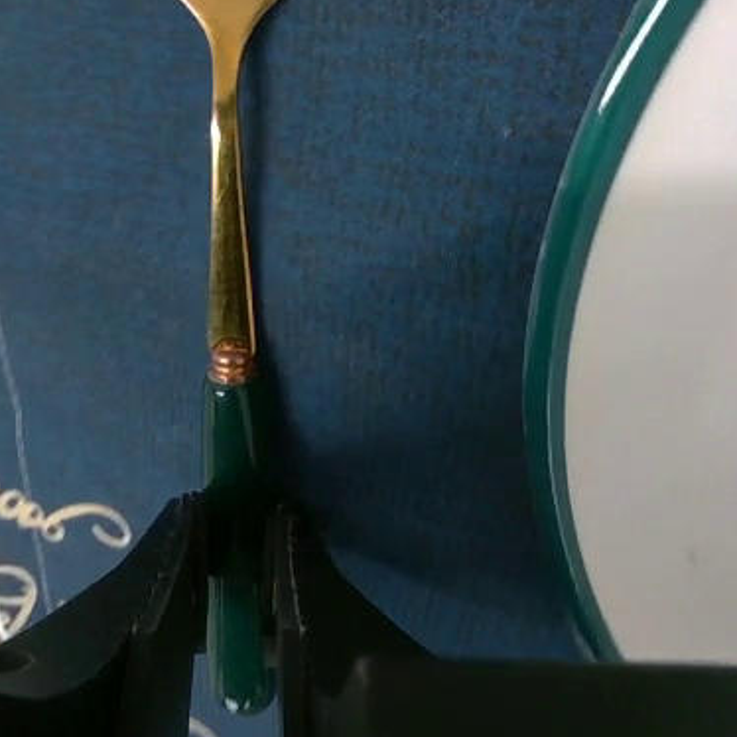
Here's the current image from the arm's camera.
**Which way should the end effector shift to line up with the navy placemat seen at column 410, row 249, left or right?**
Right.

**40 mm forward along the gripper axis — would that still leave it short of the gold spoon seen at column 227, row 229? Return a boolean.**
False

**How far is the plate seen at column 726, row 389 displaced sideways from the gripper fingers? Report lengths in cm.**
Right by 6.1 cm.

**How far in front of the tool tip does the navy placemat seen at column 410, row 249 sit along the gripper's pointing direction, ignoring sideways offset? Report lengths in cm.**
0.8 cm.

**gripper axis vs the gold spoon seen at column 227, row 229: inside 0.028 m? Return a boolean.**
False

